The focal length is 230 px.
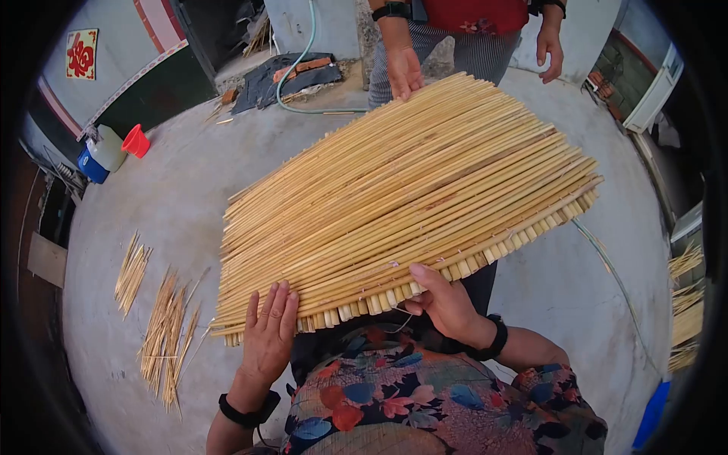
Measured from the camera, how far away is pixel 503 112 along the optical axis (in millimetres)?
302

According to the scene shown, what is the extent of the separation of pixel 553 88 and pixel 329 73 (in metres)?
1.781

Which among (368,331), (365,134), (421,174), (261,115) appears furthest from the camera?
(261,115)

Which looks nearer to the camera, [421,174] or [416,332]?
[421,174]

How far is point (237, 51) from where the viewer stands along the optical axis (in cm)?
138.9

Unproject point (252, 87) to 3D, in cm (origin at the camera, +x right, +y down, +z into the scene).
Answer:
(-81.8, -101.4, 134.8)

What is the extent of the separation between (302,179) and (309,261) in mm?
190

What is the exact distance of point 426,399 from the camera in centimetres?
18.9

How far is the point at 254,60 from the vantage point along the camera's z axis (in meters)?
1.383

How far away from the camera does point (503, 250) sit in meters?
0.227

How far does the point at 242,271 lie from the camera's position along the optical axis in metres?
0.407

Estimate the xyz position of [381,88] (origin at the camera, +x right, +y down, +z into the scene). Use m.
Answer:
(0.053, -0.436, 0.652)

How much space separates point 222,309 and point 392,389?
0.366 m

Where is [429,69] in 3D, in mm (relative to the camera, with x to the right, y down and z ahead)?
(395, -946, 1146)

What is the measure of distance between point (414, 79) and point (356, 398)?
1.921 ft

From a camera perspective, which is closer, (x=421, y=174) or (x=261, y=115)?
(x=421, y=174)

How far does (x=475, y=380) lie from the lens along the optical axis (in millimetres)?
203

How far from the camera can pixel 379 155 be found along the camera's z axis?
0.382m

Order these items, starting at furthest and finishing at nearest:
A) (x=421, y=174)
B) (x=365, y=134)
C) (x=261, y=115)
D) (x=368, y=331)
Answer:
(x=261, y=115) → (x=365, y=134) → (x=368, y=331) → (x=421, y=174)

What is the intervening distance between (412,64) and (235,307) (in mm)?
601

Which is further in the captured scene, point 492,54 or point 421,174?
point 492,54

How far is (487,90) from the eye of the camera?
344 mm

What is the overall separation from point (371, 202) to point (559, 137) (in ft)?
1.013
